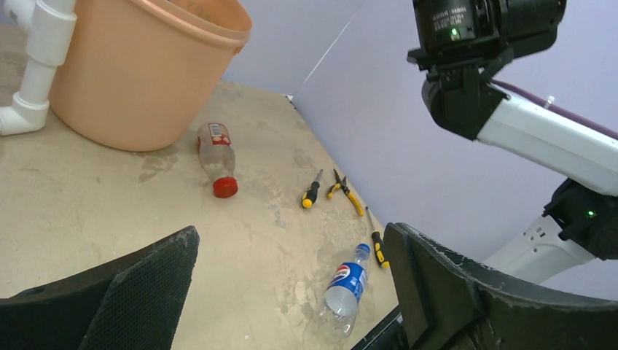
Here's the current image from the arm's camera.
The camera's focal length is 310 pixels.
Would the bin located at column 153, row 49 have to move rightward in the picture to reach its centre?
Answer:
Yes
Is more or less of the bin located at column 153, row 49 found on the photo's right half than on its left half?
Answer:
Less
